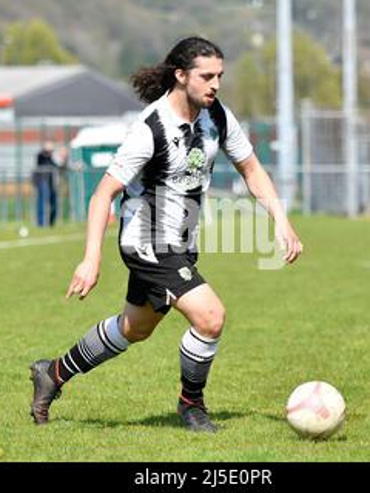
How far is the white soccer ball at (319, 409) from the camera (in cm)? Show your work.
Edge pixels: (285, 409), (345, 409)
Real size: about 29.5 cm
Apparent size = 345 - 285 = 60 px
Focal length: about 1630 px
Distance = focal length * real size / apparent size = 1630 * 29.5 / 60 = 801.4 cm
